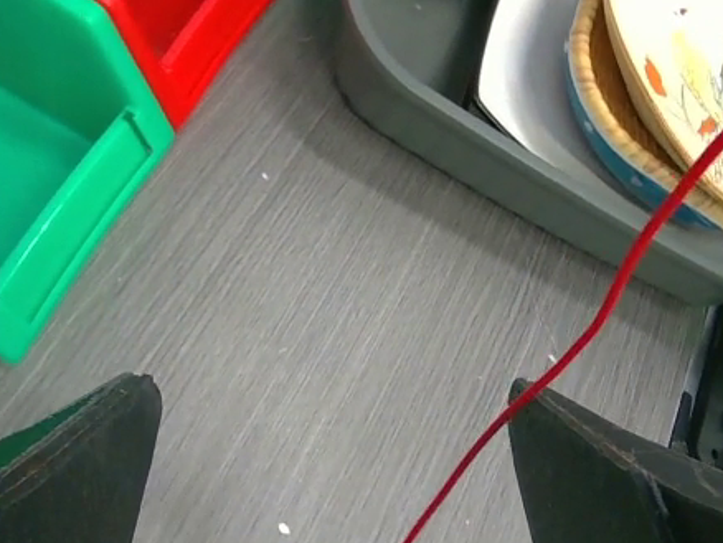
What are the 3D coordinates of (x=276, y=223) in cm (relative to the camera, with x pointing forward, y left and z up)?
(33.0, 4.3, 2.4)

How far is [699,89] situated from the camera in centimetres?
39.3

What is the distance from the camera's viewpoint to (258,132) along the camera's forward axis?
1.125ft

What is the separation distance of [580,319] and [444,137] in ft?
0.472

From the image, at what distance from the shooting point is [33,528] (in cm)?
8.6

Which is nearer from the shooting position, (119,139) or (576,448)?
(576,448)

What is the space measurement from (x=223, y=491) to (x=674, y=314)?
1.044ft

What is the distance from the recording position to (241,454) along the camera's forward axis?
0.284m

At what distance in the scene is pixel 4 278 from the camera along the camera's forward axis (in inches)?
8.81

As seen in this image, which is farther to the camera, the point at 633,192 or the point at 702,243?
the point at 702,243

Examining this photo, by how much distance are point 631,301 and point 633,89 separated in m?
0.139

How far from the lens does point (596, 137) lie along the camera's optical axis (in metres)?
0.373

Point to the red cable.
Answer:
(481, 444)

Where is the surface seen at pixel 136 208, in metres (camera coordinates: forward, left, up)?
(0.301, 0.105, 0.029)

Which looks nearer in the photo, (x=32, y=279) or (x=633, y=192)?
(x=32, y=279)

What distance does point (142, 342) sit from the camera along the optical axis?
28.2 centimetres

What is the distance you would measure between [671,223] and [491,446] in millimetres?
170

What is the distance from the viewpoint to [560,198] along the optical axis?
0.355m
